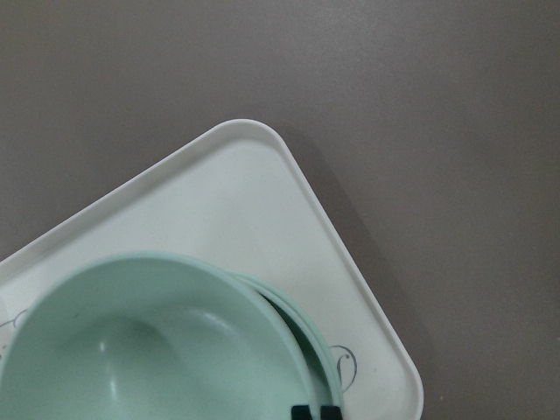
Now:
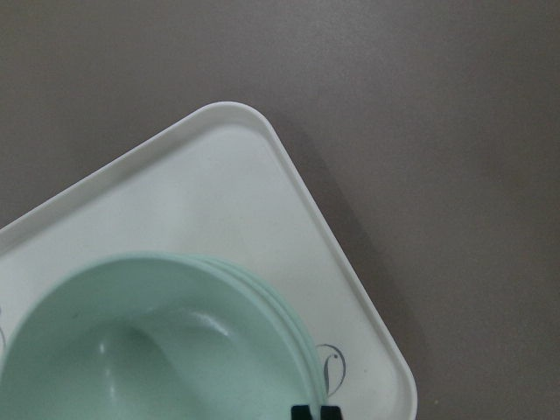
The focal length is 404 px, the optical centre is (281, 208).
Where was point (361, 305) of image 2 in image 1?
[371, 309]
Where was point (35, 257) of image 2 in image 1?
[66, 265]
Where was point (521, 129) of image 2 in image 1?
[523, 141]
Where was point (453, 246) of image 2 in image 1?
[457, 253]
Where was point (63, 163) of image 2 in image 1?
[89, 176]
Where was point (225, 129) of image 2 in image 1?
[240, 144]
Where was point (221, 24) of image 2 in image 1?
[234, 43]
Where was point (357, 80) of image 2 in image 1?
[364, 95]
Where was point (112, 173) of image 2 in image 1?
[136, 187]
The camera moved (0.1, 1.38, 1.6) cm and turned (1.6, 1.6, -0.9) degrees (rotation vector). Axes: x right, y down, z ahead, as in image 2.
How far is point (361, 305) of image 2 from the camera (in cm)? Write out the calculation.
Same point in image 1: (371, 309)
Lens distortion: small
With the camera's turn undone = (371, 309) rotated by (-1.6, -1.6, 0.9) degrees = (358, 322)
Shift in y = 322 - 305 = 17 px
Pixels from centre = 322 - 208 = 114 px
Depth = (focal length * move down - pixels from centre * move ahead) / shift = (404 * 1.38 - 114 * 1.6) / 17 = (557.52 - 182.4) / 17 = 375.12 / 17 = 22.1 cm
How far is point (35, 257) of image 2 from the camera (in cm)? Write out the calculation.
Same point in image 1: (66, 265)
Lens distortion: small
With the camera's turn undone = (66, 265) rotated by (-1.6, -1.6, 0.9) degrees = (49, 274)
Shift in y = 274 - 257 = 17 px
Pixels from centre = 274 - 208 = 66 px
Depth = (focal length * move down - pixels from centre * move ahead) / shift = (404 * 1.38 - 66 * 1.6) / 17 = (557.52 - 105.6) / 17 = 451.92 / 17 = 26.6 cm
